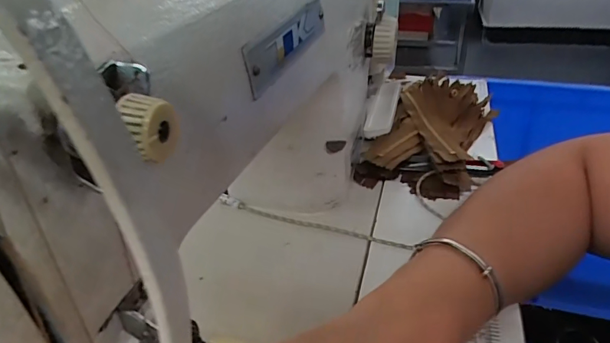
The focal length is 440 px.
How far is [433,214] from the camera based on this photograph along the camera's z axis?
393 mm

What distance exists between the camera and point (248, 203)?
0.409 meters

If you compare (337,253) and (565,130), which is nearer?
(337,253)

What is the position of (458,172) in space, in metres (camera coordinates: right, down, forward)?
(0.142, 0.001, 0.412)

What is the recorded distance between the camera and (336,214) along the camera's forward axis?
1.309ft

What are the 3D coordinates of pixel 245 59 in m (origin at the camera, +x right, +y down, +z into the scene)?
(-0.025, -0.047, 0.184)

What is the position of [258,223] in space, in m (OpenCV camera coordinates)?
(-0.042, 0.046, 0.396)

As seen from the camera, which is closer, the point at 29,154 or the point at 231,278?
the point at 29,154

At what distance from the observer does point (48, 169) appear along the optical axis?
10.2 centimetres

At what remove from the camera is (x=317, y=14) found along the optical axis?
0.857 feet

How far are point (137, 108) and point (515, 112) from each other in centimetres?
77.7

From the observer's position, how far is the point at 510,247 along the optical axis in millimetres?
280

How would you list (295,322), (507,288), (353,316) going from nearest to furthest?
(353,316) → (507,288) → (295,322)

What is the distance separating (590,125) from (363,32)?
0.576 m

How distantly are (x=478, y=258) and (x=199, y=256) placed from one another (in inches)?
8.27

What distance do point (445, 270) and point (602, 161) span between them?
0.149 meters

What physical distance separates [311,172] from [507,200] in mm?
153

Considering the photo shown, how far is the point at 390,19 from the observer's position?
397mm

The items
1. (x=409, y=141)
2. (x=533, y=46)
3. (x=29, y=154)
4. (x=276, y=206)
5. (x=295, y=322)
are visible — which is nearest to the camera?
(x=29, y=154)

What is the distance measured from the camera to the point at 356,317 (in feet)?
0.801

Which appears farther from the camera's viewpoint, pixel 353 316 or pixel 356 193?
pixel 356 193

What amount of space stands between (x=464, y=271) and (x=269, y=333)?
5.19 inches

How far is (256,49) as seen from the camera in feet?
0.635
